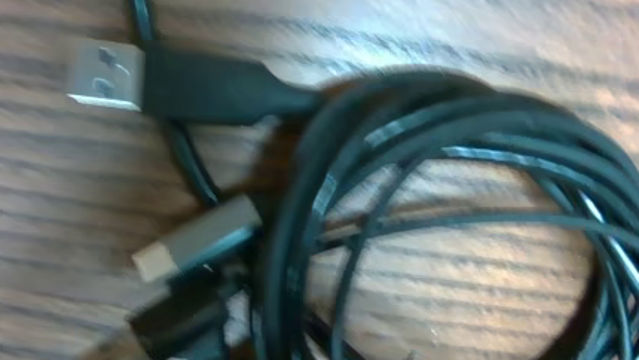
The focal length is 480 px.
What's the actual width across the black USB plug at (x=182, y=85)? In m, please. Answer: 0.015 m.
